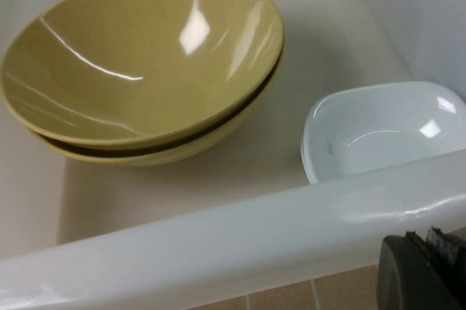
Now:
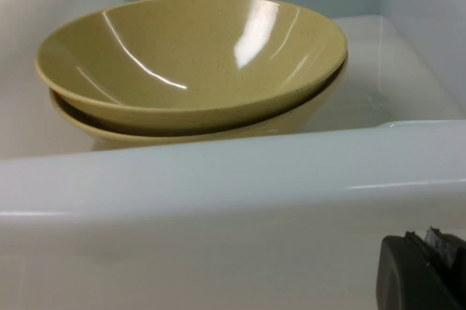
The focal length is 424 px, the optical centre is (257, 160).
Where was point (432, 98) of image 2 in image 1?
[372, 43]
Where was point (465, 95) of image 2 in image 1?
[400, 41]
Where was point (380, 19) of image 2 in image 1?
out of view
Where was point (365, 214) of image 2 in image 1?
[291, 260]
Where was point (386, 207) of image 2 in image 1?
[304, 255]
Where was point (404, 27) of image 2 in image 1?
out of view
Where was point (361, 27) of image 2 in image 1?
out of view
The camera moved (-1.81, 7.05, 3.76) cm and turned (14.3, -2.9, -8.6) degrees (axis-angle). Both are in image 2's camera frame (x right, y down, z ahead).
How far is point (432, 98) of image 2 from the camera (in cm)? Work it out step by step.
Match in image 1: (372, 43)
Lens distortion: small
Corrected for the turn = (372, 43) rotated by (-14.3, 2.9, 8.6) degrees = (400, 170)
Disparity in y = 170 - 98 = 72 px
Pixels from centre = 170 - 160 = 10 px
Depth = (focal length * move down - pixels from centre * move ahead) / disparity = (424 * 7.05 - 10 * 3.76) / 72 = (2989.2 - 37.6) / 72 = 2951.6 / 72 = 41.0 cm
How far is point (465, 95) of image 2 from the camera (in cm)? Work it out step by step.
Match in image 1: (400, 41)
Lens distortion: small
Corrected for the turn = (400, 41) rotated by (-14.3, 2.9, 8.6) degrees = (428, 172)
Disparity in y = 172 - 95 = 77 px
Pixels from centre = 172 - 160 = 12 px
Depth = (focal length * move down - pixels from centre * move ahead) / disparity = (424 * 7.05 - 12 * 3.76) / 77 = (2989.2 - 45.12) / 77 = 2944.08 / 77 = 38.2 cm
